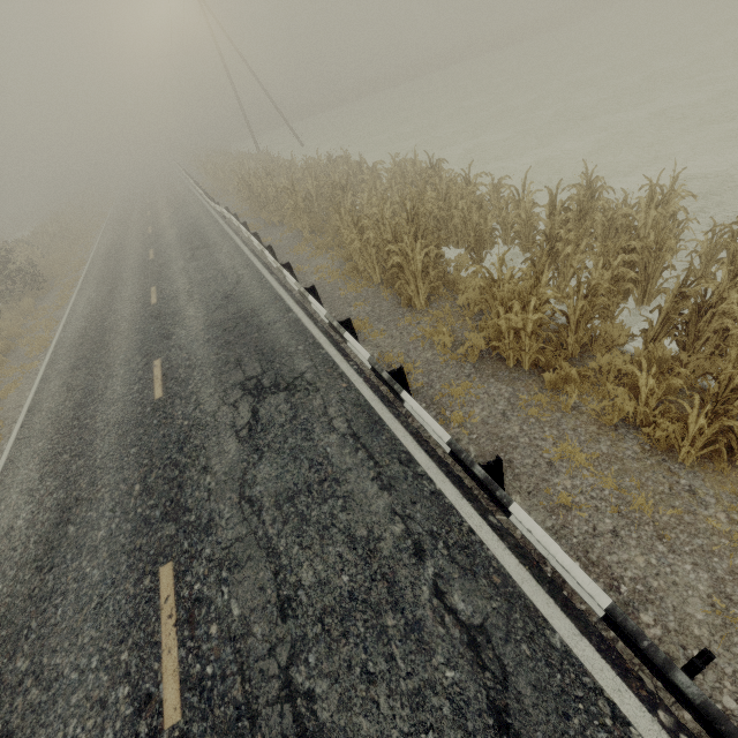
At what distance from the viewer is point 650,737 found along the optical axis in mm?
2793

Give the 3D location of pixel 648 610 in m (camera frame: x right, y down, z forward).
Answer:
(2.61, 2.26, 3.45)

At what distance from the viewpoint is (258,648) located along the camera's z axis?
3.87 metres

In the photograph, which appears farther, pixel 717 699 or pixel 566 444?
pixel 566 444

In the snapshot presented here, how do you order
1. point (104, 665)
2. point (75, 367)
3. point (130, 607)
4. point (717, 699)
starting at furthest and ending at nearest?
point (75, 367) > point (130, 607) > point (104, 665) > point (717, 699)

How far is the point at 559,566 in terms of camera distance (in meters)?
3.22

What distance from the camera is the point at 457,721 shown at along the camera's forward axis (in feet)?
10.2

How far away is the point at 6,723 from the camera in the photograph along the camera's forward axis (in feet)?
13.3

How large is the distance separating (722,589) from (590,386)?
2.63m

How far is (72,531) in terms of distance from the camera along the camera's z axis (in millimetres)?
5844

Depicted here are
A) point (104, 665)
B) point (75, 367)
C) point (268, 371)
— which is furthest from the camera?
point (75, 367)

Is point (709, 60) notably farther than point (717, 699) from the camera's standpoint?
Yes

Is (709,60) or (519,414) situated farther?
(709,60)

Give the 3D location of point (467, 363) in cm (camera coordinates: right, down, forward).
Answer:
(175, -9, 653)

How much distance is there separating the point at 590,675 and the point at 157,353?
1021 centimetres

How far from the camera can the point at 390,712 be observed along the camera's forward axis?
3238 mm

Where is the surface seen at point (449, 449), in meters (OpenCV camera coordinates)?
(0.96, 0.96, 4.41)

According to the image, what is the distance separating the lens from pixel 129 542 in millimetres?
5340

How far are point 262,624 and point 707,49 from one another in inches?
1316

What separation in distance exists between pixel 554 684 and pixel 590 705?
10.7 inches

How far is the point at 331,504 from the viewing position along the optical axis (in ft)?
16.2
